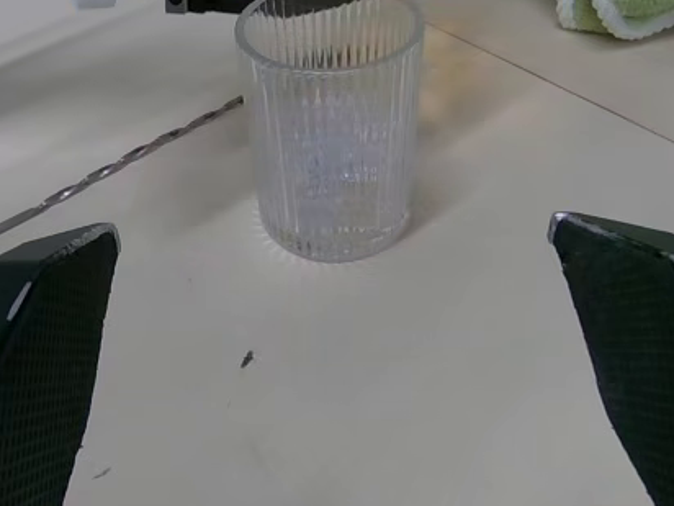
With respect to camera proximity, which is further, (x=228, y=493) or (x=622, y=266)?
(x=228, y=493)

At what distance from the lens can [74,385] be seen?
0.082 metres

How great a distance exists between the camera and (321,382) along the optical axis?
0.762 ft

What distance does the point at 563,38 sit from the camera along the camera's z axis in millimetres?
383

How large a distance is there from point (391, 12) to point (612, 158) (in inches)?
5.44

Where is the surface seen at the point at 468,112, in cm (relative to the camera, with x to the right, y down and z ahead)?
(6.7, -7.3, 33.6)

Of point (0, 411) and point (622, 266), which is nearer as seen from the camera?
point (0, 411)

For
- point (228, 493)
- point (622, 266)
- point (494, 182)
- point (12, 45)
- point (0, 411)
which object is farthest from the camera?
point (12, 45)

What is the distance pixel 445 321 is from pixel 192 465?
0.105 meters

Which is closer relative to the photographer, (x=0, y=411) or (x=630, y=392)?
(x=0, y=411)

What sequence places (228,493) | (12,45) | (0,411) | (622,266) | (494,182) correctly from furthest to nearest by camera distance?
(12,45)
(494,182)
(228,493)
(622,266)
(0,411)

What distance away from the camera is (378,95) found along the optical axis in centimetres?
21.3

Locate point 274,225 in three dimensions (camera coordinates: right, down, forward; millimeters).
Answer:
(-27, -12, 271)

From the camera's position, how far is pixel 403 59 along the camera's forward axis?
8.22 inches

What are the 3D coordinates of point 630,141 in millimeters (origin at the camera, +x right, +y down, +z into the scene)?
(140, -54, 319)

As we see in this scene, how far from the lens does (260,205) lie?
273mm

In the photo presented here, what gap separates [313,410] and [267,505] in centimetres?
3.5

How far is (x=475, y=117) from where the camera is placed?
1.092 ft

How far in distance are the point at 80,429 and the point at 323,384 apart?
0.151 m

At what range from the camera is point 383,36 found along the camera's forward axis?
243mm

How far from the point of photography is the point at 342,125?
0.218m

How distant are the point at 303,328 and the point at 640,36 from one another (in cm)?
26.7

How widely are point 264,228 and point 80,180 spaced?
9.7cm
